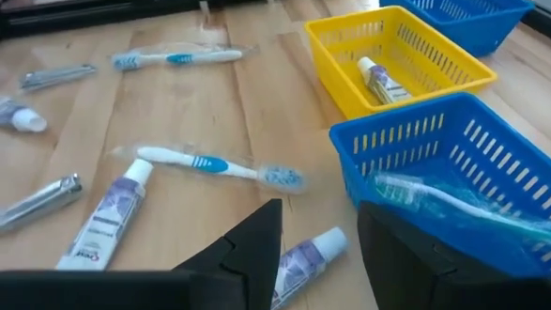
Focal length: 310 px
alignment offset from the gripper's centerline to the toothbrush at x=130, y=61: Left 21.8 cm, up 3.7 cm
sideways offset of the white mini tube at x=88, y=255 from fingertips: Left 15.3 cm
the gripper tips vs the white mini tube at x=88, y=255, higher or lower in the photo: Higher
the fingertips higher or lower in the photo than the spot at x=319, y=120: Lower
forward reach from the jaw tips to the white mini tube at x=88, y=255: 7.4 cm
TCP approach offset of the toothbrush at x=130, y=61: 29.6 cm
